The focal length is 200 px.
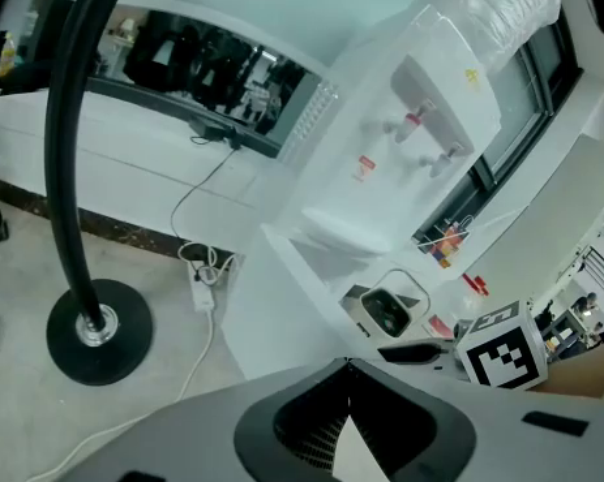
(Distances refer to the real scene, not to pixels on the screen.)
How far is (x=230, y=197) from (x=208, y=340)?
1.378ft

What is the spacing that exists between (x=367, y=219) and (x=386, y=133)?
0.175 metres

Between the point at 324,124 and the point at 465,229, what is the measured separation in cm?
125.4

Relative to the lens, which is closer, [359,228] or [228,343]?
[359,228]

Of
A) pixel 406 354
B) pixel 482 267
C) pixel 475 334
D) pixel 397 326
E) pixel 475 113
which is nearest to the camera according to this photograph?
pixel 475 334

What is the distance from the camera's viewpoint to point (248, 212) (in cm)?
63.9

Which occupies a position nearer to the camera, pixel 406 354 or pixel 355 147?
pixel 406 354

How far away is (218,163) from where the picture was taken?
1.807ft

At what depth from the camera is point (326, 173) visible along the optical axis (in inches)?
12.84

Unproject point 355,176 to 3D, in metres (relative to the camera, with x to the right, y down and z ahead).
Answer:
(0.093, -0.119, 0.341)

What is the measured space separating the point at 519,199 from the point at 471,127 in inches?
46.97

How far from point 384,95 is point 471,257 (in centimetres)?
129.7

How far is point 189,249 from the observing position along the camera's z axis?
0.674m

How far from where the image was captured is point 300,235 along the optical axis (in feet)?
1.184

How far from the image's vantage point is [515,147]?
816mm

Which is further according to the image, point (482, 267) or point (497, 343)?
point (482, 267)

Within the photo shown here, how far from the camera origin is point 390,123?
11.32 inches

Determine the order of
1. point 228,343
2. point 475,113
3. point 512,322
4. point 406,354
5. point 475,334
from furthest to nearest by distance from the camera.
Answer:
point 228,343, point 475,113, point 406,354, point 475,334, point 512,322

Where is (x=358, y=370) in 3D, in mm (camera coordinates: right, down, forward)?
(26, 66, 85)

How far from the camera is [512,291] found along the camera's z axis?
0.716 m

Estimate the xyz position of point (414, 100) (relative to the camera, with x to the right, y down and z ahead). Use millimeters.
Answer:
(170, -239, 257)

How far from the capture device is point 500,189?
930mm

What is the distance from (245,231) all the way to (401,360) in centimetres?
59.2
